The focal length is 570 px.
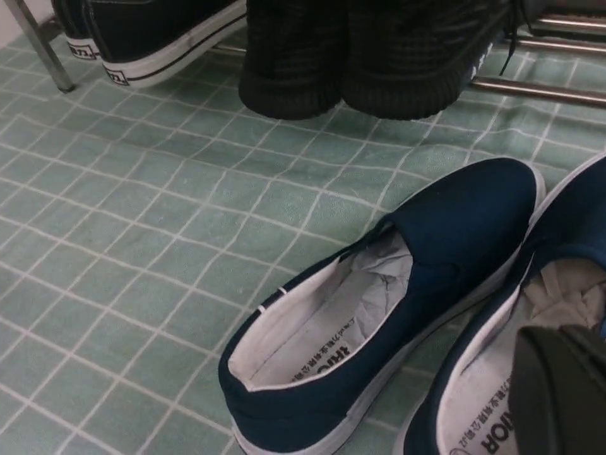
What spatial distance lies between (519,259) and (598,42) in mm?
307

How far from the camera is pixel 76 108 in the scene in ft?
2.088

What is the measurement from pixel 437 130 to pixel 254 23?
0.597ft

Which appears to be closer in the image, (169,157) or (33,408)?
(33,408)

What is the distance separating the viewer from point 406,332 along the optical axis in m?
0.317

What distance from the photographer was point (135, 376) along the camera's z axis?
391mm

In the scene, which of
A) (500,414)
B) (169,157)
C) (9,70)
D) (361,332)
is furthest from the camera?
(9,70)

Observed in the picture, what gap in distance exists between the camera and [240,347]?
1.000ft

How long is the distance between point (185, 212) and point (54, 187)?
147mm

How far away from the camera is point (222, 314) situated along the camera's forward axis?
41.0cm

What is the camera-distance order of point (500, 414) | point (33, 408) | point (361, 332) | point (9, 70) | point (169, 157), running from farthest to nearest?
point (9, 70) → point (169, 157) → point (33, 408) → point (361, 332) → point (500, 414)

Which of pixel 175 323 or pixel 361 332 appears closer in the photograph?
pixel 361 332

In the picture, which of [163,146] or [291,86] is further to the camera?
[163,146]

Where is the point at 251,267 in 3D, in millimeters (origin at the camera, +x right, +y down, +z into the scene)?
(-39, 30, 434)

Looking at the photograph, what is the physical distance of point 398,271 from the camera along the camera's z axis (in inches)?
13.29

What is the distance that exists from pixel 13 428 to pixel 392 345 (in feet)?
0.849

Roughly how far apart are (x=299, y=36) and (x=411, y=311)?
0.213 meters

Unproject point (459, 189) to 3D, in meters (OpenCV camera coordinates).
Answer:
(0.097, -0.023, 0.353)

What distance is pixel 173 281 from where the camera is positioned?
0.442 metres

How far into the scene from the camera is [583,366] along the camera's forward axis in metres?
0.092

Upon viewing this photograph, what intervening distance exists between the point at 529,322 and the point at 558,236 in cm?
5.2

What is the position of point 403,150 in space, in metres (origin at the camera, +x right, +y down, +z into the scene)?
(0.086, -0.066, 0.487)

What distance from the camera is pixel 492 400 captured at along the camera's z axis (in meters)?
0.293
